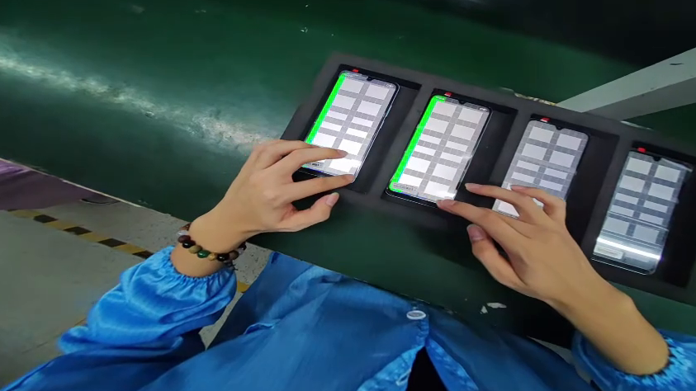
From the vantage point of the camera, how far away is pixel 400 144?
27.6 centimetres

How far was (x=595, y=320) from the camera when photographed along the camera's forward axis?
0.738 feet

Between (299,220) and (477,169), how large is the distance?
8.25 inches

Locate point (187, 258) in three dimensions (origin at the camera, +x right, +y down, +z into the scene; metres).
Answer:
(-0.157, 0.079, 0.285)

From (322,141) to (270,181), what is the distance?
0.094m

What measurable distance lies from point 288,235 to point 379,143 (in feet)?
0.611

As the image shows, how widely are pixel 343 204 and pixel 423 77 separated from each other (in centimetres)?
22.0

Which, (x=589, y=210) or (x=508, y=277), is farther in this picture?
(x=589, y=210)

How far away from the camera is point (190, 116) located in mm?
355

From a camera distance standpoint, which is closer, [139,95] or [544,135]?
[544,135]

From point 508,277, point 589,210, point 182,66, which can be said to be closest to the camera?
point 508,277

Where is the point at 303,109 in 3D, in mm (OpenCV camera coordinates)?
(-52, -132, 280)

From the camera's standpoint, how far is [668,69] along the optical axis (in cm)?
17.3

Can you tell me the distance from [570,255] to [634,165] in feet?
0.586

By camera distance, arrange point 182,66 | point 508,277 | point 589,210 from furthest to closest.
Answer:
point 182,66 → point 589,210 → point 508,277

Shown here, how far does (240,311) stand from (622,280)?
52.8 cm

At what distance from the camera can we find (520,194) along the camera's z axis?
0.748ft

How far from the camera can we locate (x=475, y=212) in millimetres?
227

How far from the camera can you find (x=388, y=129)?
29.3cm

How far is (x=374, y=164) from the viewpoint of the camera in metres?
0.302

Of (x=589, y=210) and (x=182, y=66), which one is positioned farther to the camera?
(x=182, y=66)

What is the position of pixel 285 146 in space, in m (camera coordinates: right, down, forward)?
(-0.058, -0.062, 0.239)

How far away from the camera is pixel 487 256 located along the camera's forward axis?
233 millimetres
